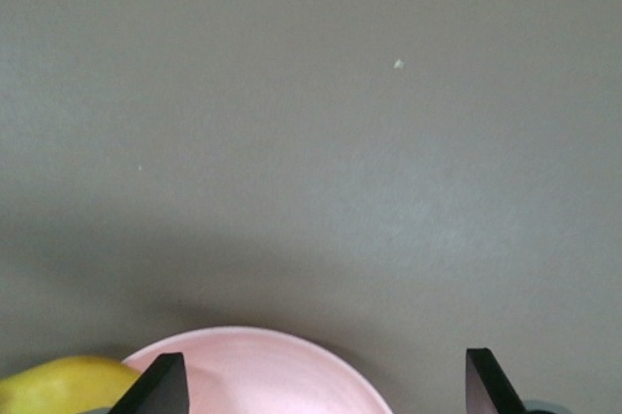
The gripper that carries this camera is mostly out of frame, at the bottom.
In this image, the banana sits on the gripper's left.
Depth-wise, along the approach, the banana lies in front of the fingers by 61 mm.
